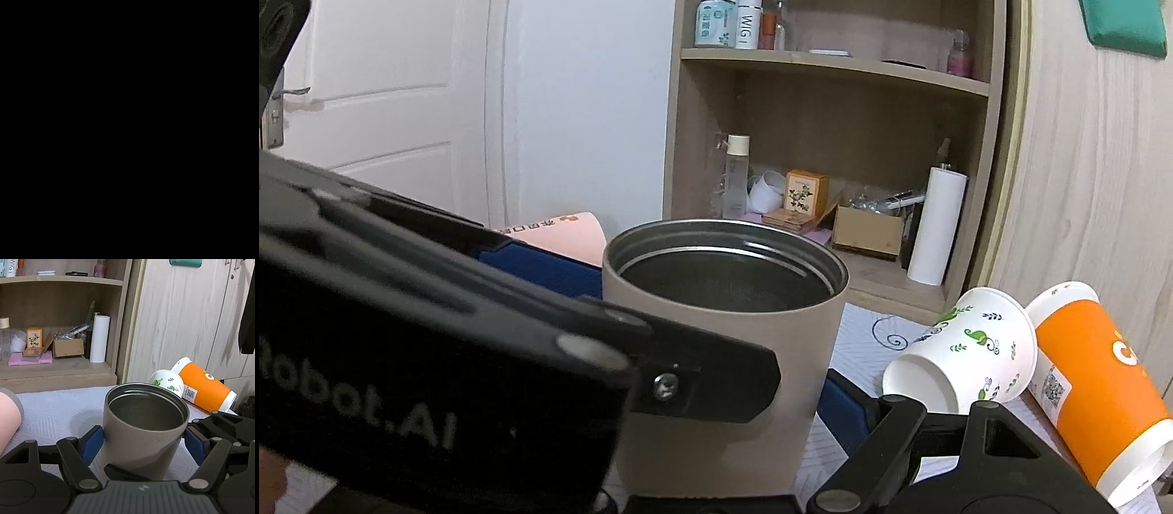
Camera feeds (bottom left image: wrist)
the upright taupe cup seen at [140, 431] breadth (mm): 62
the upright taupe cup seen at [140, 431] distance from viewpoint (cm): 12.4
